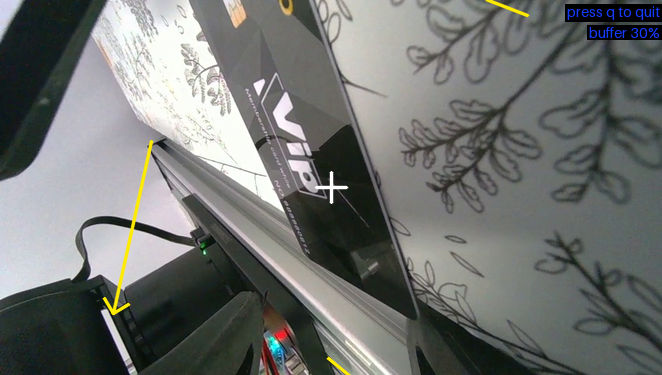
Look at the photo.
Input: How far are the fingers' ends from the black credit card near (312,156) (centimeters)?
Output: I'd put it at 4.7 centimetres.
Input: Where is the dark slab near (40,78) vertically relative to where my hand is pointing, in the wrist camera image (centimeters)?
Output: The dark slab near (40,78) is 6.2 centimetres up.
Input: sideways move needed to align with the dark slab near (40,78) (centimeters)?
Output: I'd say 6.6 centimetres left.
